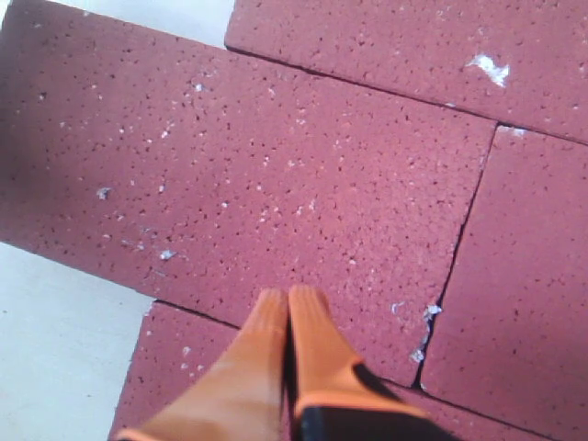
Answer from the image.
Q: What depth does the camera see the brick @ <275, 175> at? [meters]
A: around 0.205 meters
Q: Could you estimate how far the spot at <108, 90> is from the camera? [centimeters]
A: around 21.6 centimeters
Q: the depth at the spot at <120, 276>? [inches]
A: around 8.4 inches
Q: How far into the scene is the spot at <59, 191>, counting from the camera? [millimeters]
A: around 218 millimeters
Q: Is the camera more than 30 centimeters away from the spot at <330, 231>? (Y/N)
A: N
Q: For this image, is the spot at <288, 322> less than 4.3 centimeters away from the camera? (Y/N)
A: N
